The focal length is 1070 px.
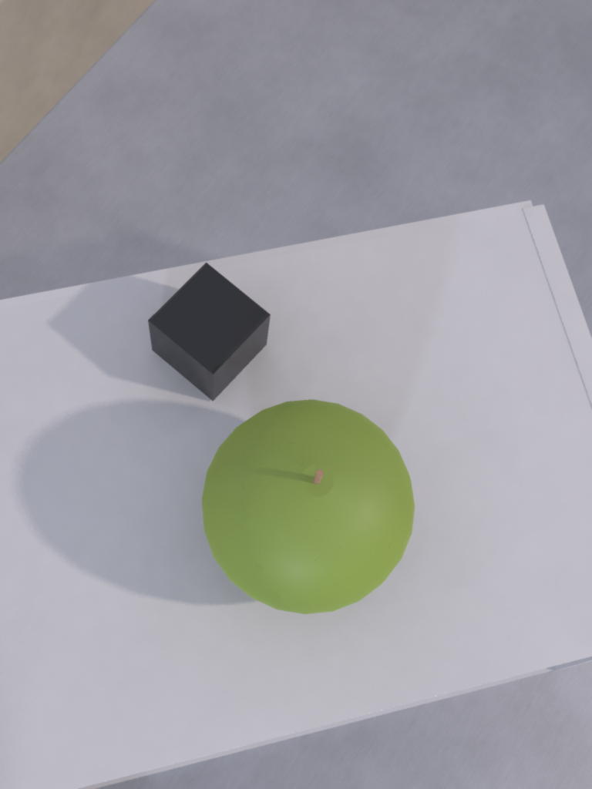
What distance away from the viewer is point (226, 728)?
40.8 cm

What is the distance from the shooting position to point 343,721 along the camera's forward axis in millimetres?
561

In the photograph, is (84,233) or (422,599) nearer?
(422,599)

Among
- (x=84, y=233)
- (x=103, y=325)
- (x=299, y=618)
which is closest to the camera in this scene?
(x=299, y=618)

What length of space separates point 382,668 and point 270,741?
16.1 centimetres

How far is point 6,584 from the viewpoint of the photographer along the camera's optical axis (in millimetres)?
420

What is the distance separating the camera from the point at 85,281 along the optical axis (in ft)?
2.114

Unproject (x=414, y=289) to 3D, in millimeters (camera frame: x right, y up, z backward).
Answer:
(52, 47, -475)

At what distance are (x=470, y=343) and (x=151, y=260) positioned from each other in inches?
9.96

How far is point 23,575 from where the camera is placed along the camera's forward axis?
1.382 ft

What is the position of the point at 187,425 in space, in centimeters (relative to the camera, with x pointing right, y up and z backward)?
(-4.5, -1.3, -44.7)

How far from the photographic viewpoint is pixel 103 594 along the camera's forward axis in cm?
42.1

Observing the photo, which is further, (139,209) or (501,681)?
(139,209)

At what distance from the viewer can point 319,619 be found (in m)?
0.424

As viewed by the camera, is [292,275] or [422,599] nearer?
[422,599]

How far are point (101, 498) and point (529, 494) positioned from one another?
177 millimetres

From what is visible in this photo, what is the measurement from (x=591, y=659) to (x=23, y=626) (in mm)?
275

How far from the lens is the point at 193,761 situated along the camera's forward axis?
549mm

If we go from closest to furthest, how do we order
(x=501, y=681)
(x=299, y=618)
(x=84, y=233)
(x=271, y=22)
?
(x=299, y=618) < (x=501, y=681) < (x=84, y=233) < (x=271, y=22)

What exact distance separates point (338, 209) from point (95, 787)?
0.364 meters

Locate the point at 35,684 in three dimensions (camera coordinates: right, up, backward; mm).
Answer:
(-99, -110, -408)

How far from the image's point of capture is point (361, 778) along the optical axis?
1.845 feet

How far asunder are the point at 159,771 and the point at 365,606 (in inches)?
7.40
